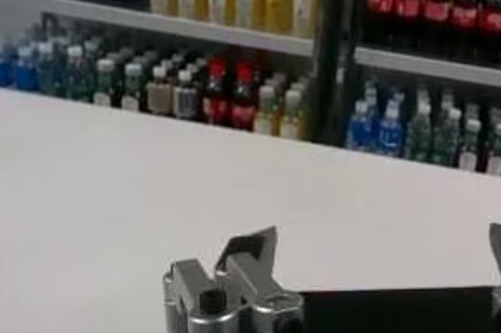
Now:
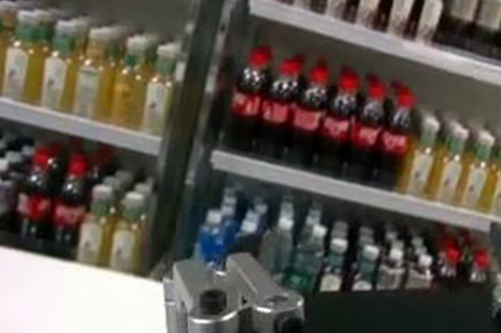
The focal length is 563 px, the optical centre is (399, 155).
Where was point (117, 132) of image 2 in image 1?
[273, 39]
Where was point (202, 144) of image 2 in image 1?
[346, 43]
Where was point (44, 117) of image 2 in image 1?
[214, 31]
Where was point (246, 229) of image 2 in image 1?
[389, 115]
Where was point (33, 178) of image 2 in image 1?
[211, 85]
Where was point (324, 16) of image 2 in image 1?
out of view
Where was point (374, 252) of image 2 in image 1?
out of view
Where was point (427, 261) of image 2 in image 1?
out of view
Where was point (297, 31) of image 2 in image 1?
out of view
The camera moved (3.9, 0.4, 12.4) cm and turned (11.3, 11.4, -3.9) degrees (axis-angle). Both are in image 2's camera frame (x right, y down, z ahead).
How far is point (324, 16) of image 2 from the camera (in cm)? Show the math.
Same point in image 1: out of view, so can't triangulate
Depth ≈ 125.2 cm
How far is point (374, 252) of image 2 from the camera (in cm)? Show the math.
Same point in image 1: out of view, so can't triangulate
Depth ≈ 136.1 cm
